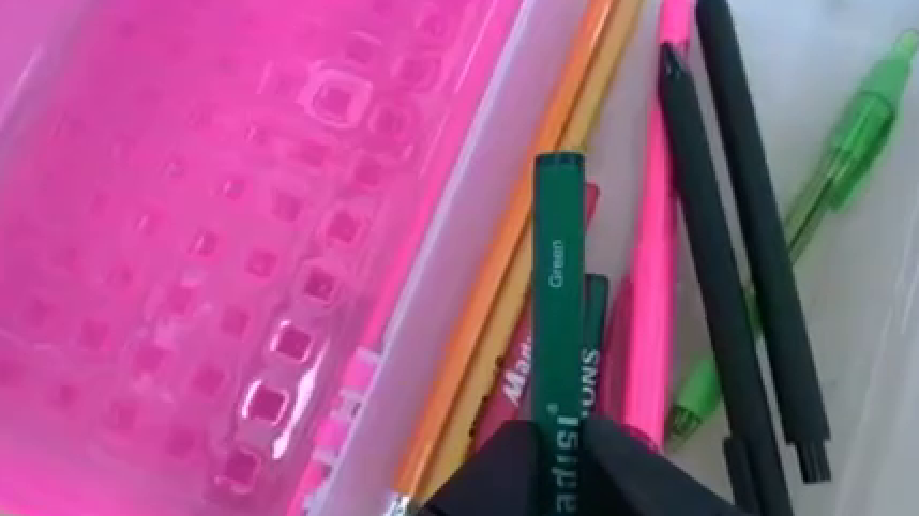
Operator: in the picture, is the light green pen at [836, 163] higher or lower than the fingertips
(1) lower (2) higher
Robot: (2)
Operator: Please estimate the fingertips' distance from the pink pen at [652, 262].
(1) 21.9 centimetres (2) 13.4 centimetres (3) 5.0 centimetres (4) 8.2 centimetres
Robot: (4)
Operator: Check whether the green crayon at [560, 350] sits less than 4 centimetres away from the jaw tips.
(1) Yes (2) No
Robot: (1)
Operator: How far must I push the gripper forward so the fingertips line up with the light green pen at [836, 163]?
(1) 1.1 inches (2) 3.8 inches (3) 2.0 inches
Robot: (2)
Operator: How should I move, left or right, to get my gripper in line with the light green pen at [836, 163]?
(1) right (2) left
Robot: (1)
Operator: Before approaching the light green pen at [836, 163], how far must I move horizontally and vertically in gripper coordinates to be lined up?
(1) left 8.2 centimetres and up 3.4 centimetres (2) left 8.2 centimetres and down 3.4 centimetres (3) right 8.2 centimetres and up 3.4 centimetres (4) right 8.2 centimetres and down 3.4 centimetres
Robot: (3)
